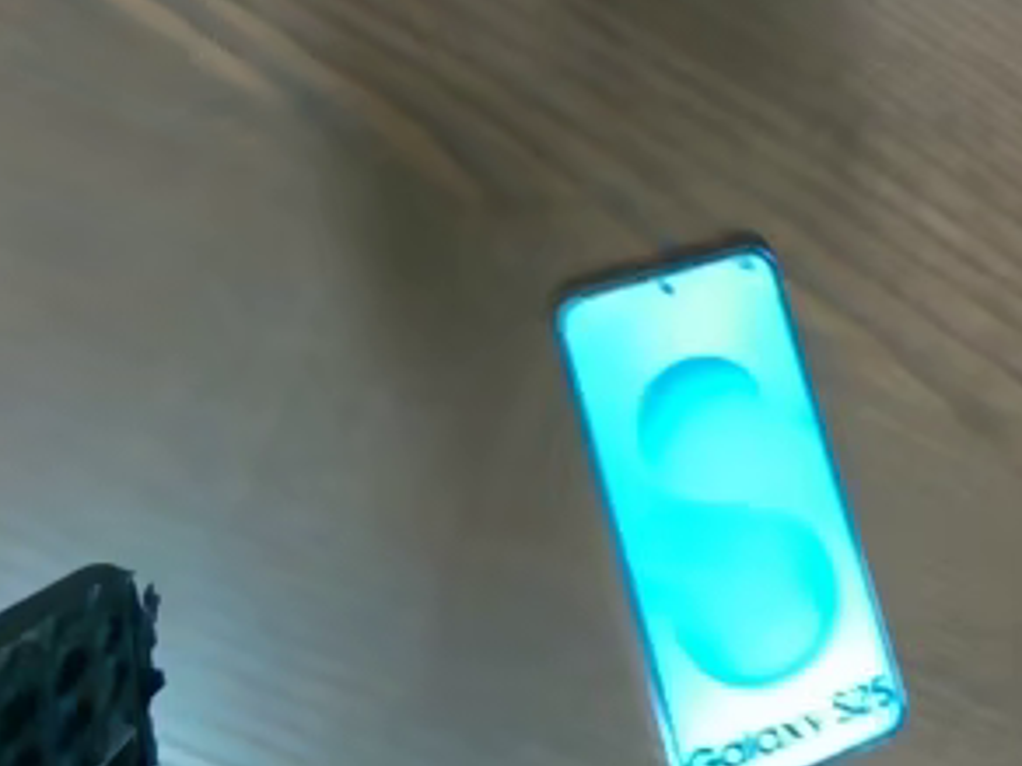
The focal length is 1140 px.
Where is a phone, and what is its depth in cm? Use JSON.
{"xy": [782, 694], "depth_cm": 31.7}
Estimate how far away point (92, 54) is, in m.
0.303
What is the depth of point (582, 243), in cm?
33.3
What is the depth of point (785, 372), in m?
0.333
